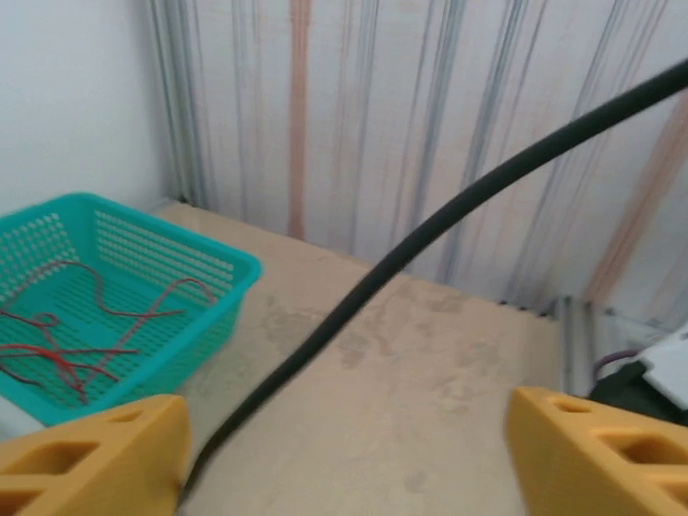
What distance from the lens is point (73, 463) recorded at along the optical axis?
72 millimetres

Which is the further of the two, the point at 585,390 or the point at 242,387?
the point at 585,390

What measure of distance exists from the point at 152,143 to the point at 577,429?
2.989ft

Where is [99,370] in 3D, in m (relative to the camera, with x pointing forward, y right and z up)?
(0.468, -0.271, -0.129)

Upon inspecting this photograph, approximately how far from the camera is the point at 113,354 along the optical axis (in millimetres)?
497

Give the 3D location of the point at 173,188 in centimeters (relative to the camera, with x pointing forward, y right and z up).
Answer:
(88.6, -35.2, 14.2)

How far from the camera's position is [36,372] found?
466 mm

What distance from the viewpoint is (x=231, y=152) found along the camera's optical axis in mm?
797

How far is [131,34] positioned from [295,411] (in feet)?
2.276

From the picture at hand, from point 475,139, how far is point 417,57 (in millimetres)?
142

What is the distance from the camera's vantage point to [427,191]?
674mm

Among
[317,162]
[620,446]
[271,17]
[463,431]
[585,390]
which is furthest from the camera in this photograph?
[317,162]

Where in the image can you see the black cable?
(430, 230)

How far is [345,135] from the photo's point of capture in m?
0.687

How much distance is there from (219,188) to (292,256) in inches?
10.39

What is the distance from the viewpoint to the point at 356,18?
59.3 cm

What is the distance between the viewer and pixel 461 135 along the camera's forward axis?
61.1cm

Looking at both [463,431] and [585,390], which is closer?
[463,431]
